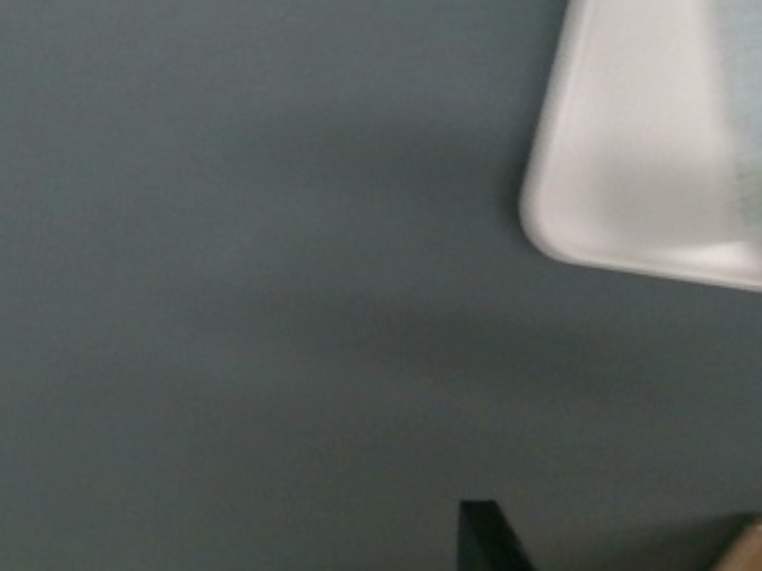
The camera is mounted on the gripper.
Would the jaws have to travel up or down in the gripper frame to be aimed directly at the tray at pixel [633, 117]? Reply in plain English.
For pointing at the tray at pixel [633, 117], the required vertical shift in the gripper frame is up.

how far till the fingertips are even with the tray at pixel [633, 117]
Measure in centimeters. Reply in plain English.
Moving straight along its axis, the tool tip reaches the level of the tray at pixel [633, 117] after 28.2 cm.

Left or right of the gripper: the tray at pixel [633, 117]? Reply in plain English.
Horizontally, the tray at pixel [633, 117] is offset from the gripper to the right.

